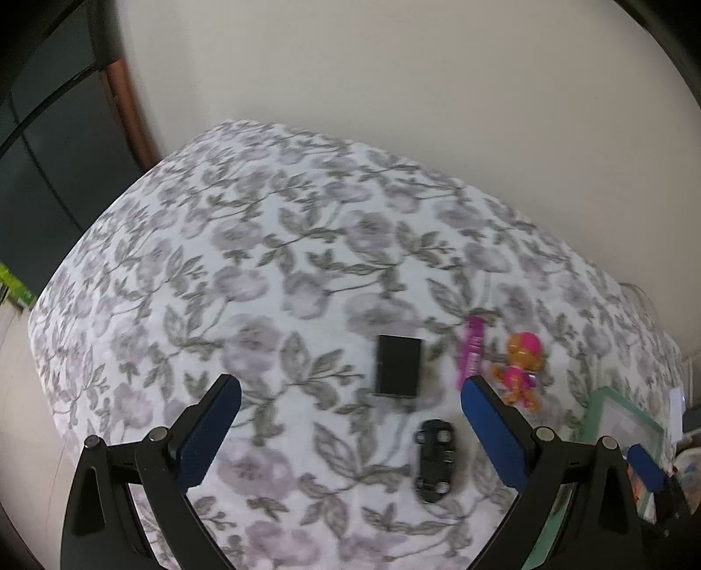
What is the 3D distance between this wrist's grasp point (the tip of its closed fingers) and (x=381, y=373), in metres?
0.095

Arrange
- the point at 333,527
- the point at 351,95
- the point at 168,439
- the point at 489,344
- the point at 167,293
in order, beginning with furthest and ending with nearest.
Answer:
the point at 351,95 → the point at 167,293 → the point at 489,344 → the point at 333,527 → the point at 168,439

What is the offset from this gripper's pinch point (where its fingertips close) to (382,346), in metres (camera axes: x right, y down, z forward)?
(0.028, 0.003, 0.097)

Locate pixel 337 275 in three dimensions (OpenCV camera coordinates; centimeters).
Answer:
(-1.3, -2.9, 29.4)

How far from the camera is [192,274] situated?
0.292 metres

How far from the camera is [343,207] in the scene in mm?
348

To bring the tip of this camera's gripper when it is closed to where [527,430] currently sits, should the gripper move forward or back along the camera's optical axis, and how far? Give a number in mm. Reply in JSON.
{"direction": "back", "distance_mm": 64}

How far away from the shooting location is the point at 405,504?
0.184 m

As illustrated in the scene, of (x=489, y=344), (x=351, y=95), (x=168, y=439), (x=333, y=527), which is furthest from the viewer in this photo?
(x=351, y=95)

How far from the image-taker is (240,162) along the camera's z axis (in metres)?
0.409

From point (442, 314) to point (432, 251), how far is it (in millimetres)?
85

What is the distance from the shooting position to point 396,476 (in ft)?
0.648

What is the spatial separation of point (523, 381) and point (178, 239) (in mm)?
459

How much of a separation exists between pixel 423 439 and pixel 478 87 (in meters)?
0.461

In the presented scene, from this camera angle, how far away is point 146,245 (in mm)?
316

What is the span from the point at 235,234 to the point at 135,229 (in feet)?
0.691

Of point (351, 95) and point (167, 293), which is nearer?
point (167, 293)

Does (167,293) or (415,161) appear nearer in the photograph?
(167,293)

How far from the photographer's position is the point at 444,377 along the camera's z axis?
242 mm

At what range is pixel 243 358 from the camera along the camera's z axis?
246mm

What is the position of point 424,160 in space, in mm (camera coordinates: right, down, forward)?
(135, -253, 422)

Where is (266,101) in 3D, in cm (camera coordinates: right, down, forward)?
(-19.2, -46.2, 47.7)

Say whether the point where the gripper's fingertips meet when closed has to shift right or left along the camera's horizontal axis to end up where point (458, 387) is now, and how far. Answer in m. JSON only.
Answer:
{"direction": "right", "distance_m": 0.105}

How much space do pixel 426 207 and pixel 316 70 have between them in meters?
0.353

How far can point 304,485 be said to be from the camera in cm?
19.2

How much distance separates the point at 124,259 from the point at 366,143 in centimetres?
47.5

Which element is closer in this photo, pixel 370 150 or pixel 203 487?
pixel 203 487
